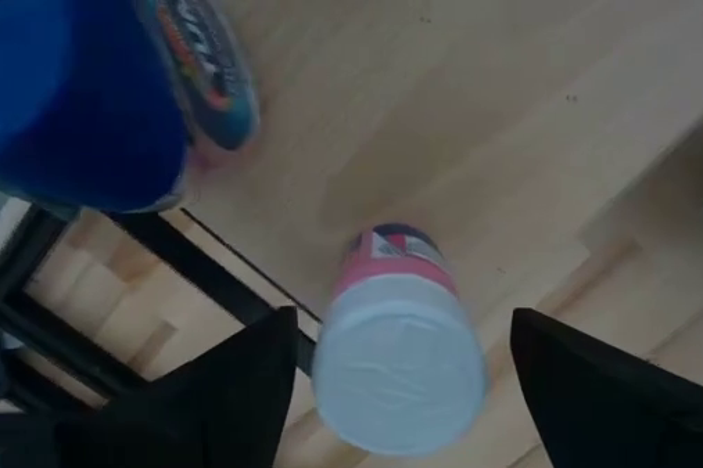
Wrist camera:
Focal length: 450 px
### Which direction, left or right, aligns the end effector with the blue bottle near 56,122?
Left.

